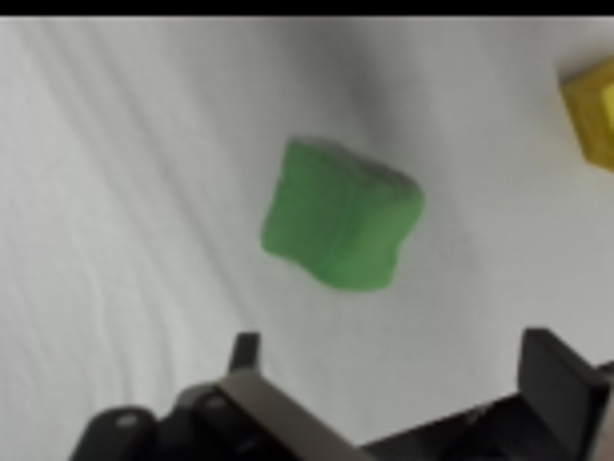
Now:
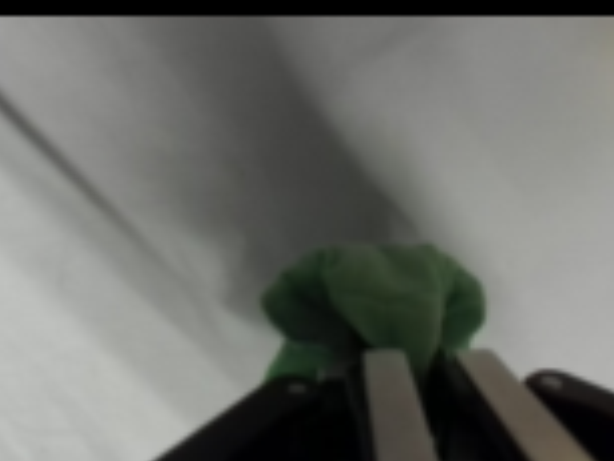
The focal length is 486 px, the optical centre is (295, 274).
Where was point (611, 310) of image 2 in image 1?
[510, 294]
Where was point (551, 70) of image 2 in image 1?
[500, 126]
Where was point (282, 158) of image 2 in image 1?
[324, 138]
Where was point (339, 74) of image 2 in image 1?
[371, 96]
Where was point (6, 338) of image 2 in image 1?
[115, 210]
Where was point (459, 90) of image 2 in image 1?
[441, 124]
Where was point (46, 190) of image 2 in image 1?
[173, 120]
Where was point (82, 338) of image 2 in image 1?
[164, 222]
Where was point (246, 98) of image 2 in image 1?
[312, 96]
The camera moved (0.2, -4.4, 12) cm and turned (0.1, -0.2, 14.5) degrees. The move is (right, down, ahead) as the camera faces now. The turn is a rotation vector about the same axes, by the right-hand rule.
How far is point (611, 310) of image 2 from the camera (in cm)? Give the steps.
In image 1: (510, 294)
Lens distortion: small
Corrected for the turn = (510, 294) rotated by (-0.1, 0.2, -14.5) degrees = (510, 240)
Shift in x = 510 - 611 = -101 px
Pixels from centre = 510 - 295 = 215 px
Depth = (focal length * move right - pixels from centre * move ahead) / shift = (486 * 0.2 - 215 * 12) / (-101) = (97.2 - 2580) / (-101) = -2482.8 / (-101) = 24.6 cm
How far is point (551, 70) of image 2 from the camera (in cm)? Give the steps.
In image 1: (500, 126)
Lens distortion: small
Corrected for the turn = (500, 126) rotated by (-0.1, 0.2, -14.5) degrees = (458, 80)
Shift in x = 458 - 551 = -93 px
Pixels from centre = 458 - 295 = 163 px
Depth = (focal length * move right - pixels from centre * move ahead) / shift = (486 * 0.2 - 163 * 12) / (-93) = (97.2 - 1956) / (-93) = -1858.8 / (-93) = 20.0 cm
